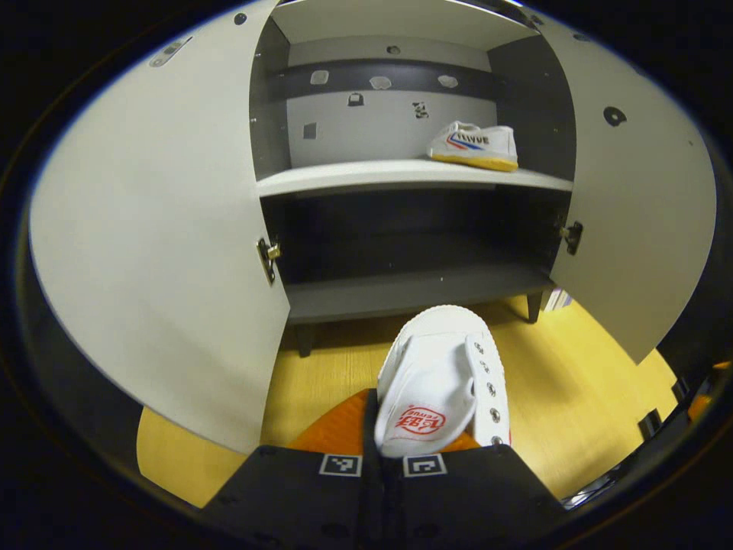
Query: Distance of the spot at pixel (463,453) relative to the spot at pixel (363,342)? Report lengths in cm.
Result: 38.6 centimetres
Query: Distance of the spot at pixel (367,326) relative to the spot at pixel (223,376)? Report lengths in cm.
Result: 34.1 centimetres
Query: Distance of the spot at pixel (198,348) relative to the spot at pixel (519,343)? Report lengths in cm.
Result: 48.7 centimetres
Query: Say whether the spot at pixel (367,326) is located less than 31 centimetres from the camera that shot this. Reply YES or NO.
Result: NO
Query: Say the depth of the spot at pixel (463,453). Report lengths in cm.
Result: 5.9 centimetres
Query: depth of the spot at pixel (398,156)
Report lengths in cm.
Result: 49.3 centimetres
